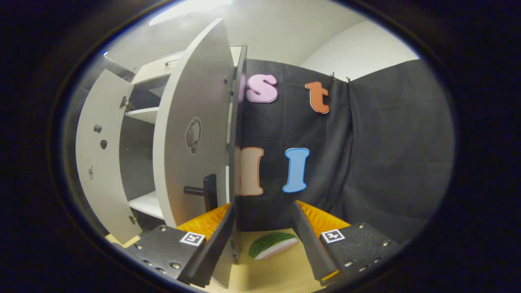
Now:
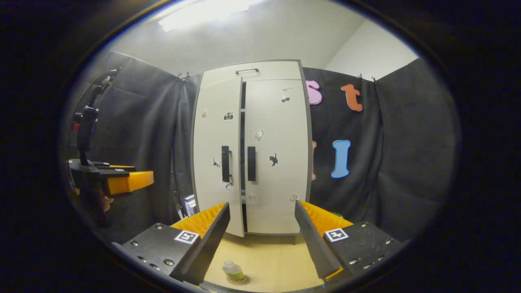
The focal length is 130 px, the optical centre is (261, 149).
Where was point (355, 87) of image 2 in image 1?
[323, 85]
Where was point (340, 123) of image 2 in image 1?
[297, 127]
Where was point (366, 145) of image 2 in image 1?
[330, 154]
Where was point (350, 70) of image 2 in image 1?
[324, 69]
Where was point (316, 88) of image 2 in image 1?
[273, 83]
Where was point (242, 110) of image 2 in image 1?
[156, 109]
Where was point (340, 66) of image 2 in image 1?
[314, 67]
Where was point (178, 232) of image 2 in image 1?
on the gripper
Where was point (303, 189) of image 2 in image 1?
hidden
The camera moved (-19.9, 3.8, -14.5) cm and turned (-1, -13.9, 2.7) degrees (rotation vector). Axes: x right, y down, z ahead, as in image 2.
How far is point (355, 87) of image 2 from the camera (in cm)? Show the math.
Match in image 1: (323, 85)
Lens distortion: too large to triangulate
Depth ~ 79.0 cm
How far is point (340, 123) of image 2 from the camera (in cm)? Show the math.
Match in image 1: (297, 127)
Lens distortion: too large to triangulate
Depth ~ 83.0 cm
